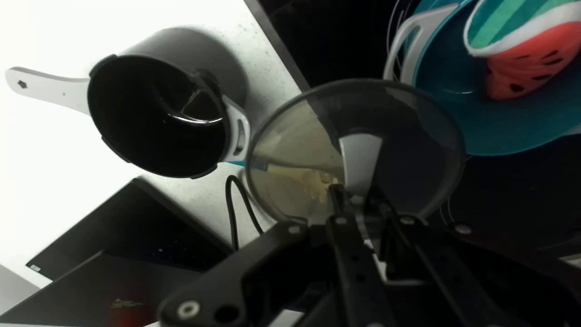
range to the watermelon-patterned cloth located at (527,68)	21.4 centimetres
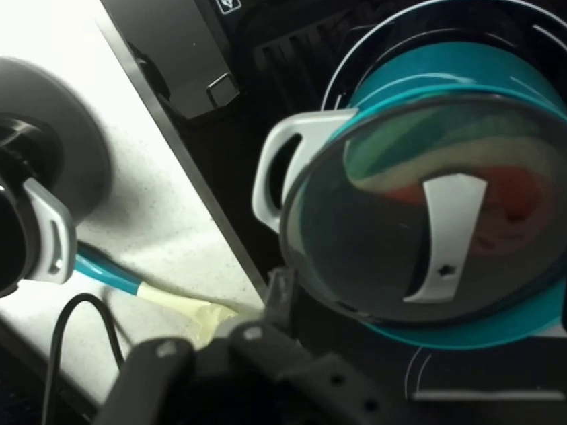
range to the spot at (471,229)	16.4 centimetres
